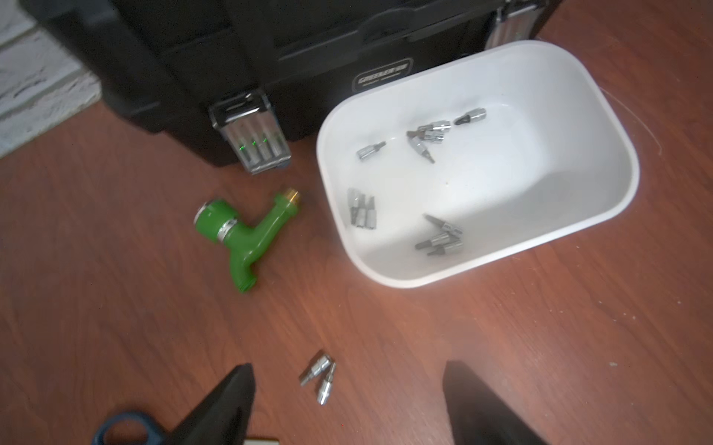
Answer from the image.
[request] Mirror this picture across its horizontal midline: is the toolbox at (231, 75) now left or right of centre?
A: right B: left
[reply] B
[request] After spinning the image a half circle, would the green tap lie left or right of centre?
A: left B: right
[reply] B
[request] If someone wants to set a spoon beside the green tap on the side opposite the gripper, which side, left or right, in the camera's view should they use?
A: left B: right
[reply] A
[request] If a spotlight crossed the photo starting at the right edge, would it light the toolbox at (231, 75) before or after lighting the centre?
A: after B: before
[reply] A
